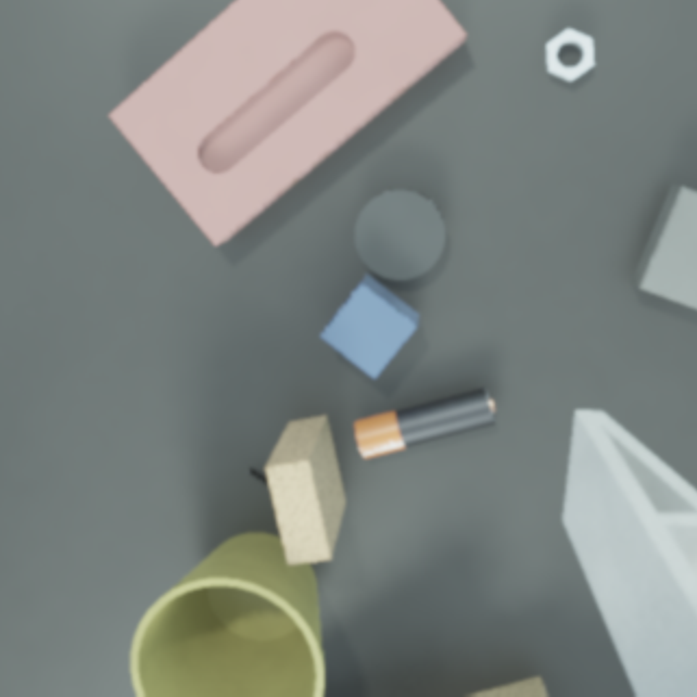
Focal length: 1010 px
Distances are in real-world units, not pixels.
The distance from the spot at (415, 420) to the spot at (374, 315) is 58 mm.
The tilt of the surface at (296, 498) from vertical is 90°.
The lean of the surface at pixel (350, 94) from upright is 90°.
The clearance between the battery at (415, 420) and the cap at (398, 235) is 61 mm.
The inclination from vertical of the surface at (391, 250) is 90°.
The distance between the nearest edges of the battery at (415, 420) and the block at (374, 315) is 23 mm.
